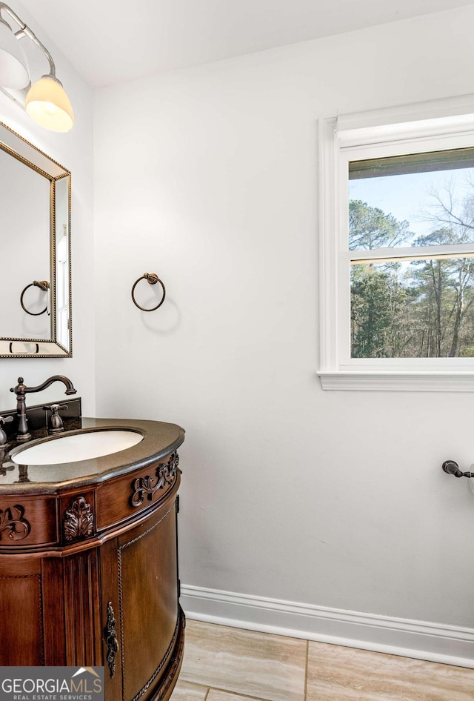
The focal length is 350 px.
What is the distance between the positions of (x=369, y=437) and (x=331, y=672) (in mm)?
881

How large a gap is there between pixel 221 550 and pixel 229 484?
31 centimetres

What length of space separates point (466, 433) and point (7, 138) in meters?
2.02

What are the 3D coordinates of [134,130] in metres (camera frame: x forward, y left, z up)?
(1.65, 0.49, 1.04)

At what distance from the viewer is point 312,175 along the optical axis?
1454mm

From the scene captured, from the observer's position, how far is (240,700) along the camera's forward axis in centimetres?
121

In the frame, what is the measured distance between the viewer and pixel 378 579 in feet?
4.68

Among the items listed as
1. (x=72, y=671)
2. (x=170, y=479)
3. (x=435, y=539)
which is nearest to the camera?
(x=72, y=671)

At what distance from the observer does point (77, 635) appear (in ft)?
2.70

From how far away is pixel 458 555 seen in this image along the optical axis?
1361 mm

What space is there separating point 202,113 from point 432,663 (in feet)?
8.07

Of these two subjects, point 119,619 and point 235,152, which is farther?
point 235,152

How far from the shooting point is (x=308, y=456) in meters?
1.48

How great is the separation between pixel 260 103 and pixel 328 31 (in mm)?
364

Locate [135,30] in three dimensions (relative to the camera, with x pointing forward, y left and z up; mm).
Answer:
(1402, 407, 1291)

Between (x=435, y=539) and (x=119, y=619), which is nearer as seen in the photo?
(x=119, y=619)

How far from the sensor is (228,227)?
1539 mm

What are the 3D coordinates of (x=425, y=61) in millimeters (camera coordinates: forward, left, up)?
(1346, -729, 1115)

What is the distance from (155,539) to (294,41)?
6.46 feet

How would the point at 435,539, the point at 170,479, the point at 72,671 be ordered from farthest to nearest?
the point at 435,539
the point at 170,479
the point at 72,671

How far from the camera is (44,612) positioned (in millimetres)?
806

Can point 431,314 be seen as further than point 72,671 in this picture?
Yes

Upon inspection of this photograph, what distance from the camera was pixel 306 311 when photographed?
1473 mm
